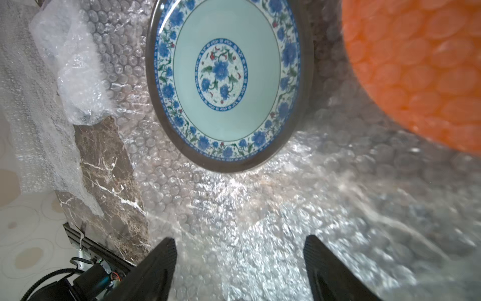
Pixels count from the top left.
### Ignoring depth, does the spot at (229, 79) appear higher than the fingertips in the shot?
yes

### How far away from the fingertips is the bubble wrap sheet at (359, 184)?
roughly 3.7 inches

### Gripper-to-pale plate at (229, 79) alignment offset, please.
0.4 inches to the left and 2.9 inches up

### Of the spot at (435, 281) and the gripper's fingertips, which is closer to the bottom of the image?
the spot at (435, 281)

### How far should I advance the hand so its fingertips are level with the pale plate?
roughly 3.6 inches

